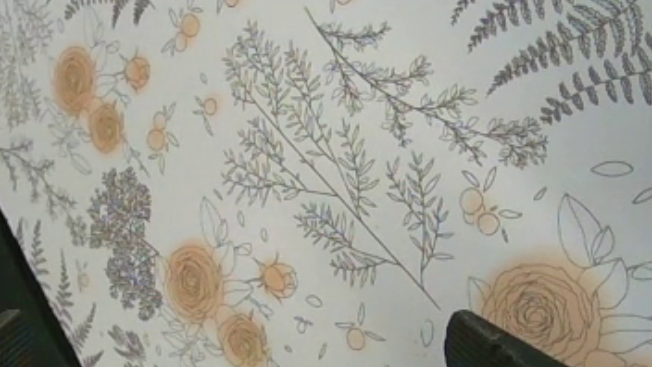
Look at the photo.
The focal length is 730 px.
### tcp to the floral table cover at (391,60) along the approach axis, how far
6.2 in.

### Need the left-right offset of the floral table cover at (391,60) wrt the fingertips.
Right: 2.3 in.

